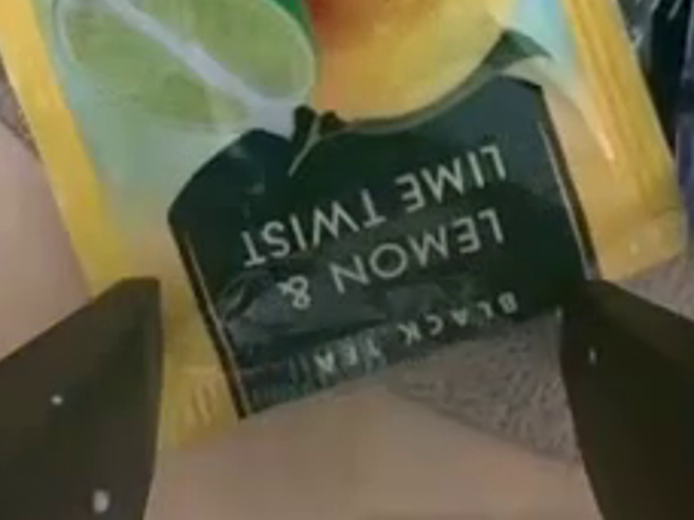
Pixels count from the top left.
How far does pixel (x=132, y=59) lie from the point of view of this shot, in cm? approximately 10.3 centimeters
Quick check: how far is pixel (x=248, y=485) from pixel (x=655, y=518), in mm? approximately 45 millimeters
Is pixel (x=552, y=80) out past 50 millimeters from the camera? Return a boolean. true
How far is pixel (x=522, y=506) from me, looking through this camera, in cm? approximately 11.9 centimeters
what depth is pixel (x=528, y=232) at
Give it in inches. approximately 4.3 inches
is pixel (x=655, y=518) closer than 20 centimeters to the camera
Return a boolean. true
